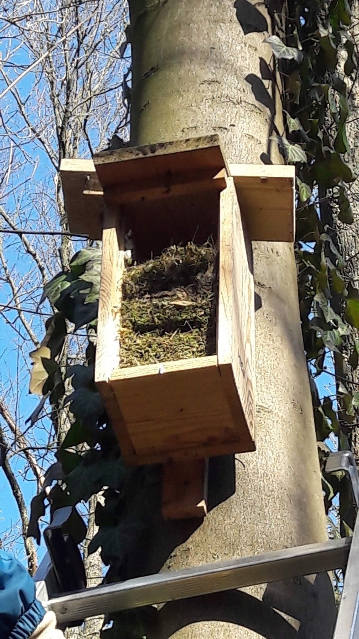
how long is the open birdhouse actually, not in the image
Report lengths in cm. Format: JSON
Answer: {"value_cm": 35}
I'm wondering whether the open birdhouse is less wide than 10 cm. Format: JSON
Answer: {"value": false}
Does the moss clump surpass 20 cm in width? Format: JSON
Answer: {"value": false}
